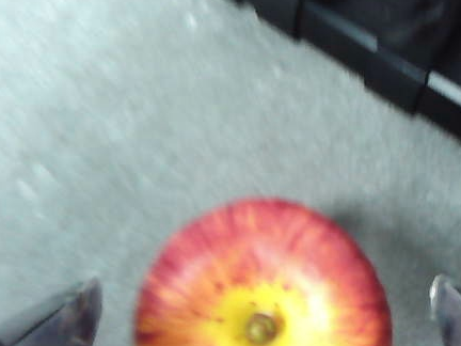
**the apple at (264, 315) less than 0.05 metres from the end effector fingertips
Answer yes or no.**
yes

